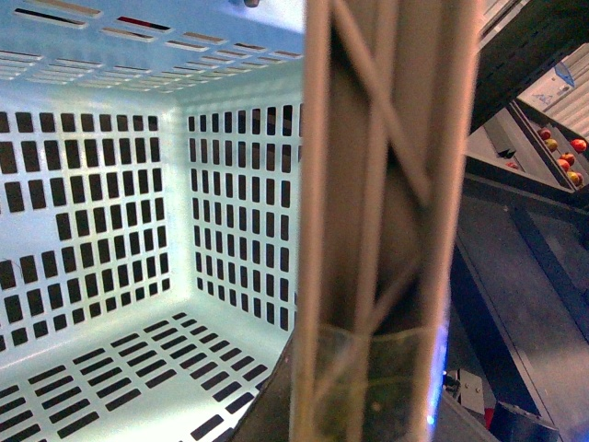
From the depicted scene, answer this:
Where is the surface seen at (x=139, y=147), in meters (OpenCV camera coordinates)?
(-0.133, -0.067, 0.314)

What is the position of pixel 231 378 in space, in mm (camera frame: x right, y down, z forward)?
(-49, 117, 282)

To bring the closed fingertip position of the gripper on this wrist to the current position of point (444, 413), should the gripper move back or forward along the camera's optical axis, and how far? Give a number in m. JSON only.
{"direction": "back", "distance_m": 0.042}

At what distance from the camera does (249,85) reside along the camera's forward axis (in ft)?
0.879

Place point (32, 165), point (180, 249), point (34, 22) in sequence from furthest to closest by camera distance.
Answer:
point (180, 249)
point (32, 165)
point (34, 22)

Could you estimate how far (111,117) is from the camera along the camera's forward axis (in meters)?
0.290

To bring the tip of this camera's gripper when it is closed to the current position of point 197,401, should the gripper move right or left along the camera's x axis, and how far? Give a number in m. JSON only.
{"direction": "left", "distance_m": 0.080}

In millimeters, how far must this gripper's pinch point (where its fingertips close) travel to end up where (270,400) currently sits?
44

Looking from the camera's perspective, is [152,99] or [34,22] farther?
[152,99]

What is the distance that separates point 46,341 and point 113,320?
51 mm

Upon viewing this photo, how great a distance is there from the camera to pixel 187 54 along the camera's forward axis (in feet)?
0.643

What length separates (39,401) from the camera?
9.82 inches

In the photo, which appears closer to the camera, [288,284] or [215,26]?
[215,26]

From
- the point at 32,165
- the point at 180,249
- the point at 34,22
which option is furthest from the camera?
the point at 180,249

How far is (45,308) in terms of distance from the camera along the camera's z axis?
28.4 centimetres

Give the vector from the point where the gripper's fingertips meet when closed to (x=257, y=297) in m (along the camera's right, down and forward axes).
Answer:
(-0.043, 0.045, 0.223)

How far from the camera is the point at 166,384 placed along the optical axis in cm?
27.0

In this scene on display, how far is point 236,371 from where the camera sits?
289 millimetres

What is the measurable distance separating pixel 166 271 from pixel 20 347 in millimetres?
126

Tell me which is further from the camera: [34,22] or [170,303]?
[170,303]

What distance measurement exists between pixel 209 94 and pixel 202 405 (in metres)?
0.235

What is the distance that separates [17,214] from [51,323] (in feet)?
0.301

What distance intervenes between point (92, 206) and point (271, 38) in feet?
0.677

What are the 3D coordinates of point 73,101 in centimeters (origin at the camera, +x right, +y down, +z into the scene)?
(-16.2, -9.1, 26.6)

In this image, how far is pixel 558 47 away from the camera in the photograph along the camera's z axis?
2.473 ft

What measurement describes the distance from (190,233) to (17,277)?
14.1 centimetres

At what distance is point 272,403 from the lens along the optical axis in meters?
0.061
